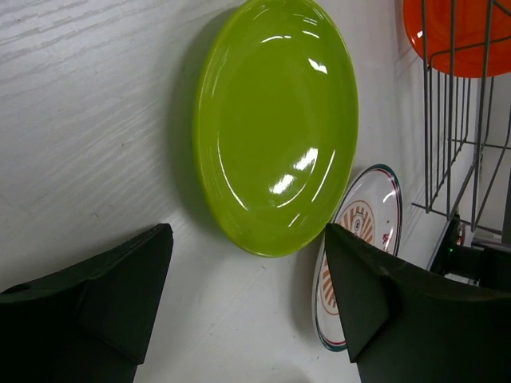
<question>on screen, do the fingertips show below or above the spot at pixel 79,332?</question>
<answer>above</answer>
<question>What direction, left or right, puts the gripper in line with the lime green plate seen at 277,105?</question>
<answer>right</answer>
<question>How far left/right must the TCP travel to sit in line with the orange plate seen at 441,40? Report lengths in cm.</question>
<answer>right by 18.2</answer>
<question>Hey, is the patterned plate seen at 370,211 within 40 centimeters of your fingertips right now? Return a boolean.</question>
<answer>true</answer>
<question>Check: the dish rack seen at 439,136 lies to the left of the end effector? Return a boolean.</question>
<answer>false</answer>
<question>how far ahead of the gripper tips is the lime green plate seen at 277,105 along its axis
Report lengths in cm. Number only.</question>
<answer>8.0</answer>
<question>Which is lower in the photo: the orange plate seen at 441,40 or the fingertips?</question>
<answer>the fingertips</answer>
